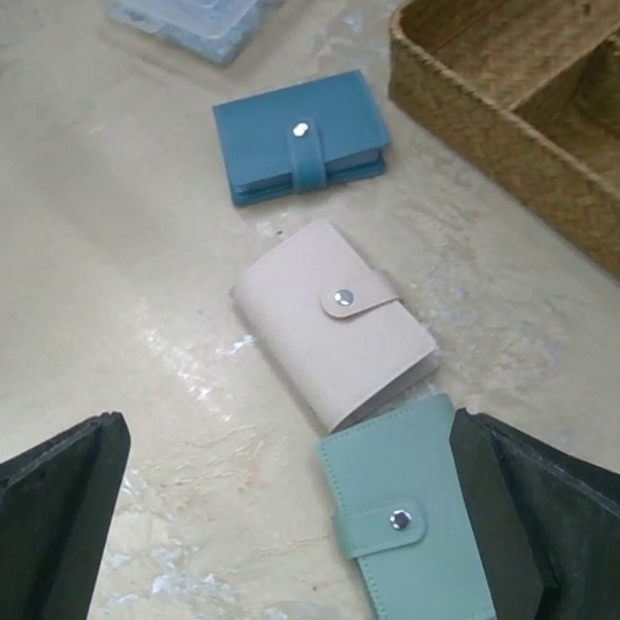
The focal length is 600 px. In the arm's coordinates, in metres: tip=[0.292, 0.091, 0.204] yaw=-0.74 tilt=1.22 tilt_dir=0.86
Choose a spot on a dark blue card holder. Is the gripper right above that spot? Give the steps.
Dark blue card holder: pixel (305, 134)
Going straight down, the gripper lands at: (322, 529)
Gap right in the picture ≈ -0.002 m
Gap up in the picture ≈ 0.235 m
Picture right, in the arm's axes = (cos(yaw), sin(yaw)) = (cos(-0.74), sin(-0.74)) = (0.738, -0.674)
Picture up, in the arm's axes = (-sin(yaw), cos(yaw)) = (0.674, 0.738)
Move = gap right × picture right + gap up × picture up = -0.002 × (0.738, -0.674) + 0.235 × (0.674, 0.738) = (0.157, 0.175) m
New position = tip + move = (0.292, 0.091) + (0.157, 0.175) = (0.449, 0.266) m
Distance to move = √(0.157² + 0.175²) = 0.235 m
Lined up (within 0.02 m)? 0.235 ≥ 0.02, so no
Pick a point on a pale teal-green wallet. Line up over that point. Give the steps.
Pale teal-green wallet: pixel (402, 522)
Going straight down, the gripper lands at: (322, 529)
Gap right in the picture ≈ 0.039 m
Gap up in the picture ≈ 0.000 m
Picture right, in the arm's axes = (cos(yaw), sin(yaw)) = (cos(-0.74), sin(-0.74)) = (0.738, -0.674)
Picture up, in the arm's axes = (-sin(yaw), cos(yaw)) = (0.674, 0.738)
Move = gap right × picture right + gap up × picture up = 0.039 × (0.738, -0.674) + 0.000 × (0.674, 0.738) = (0.029, -0.026) m
New position = tip + move = (0.292, 0.091) + (0.029, -0.026) = (0.321, 0.065) m
Distance to move = √(0.029² + (-0.026)²) = 0.039 m
Lined up before the move (within 0.02 m)? 0.039 ≥ 0.02, so no
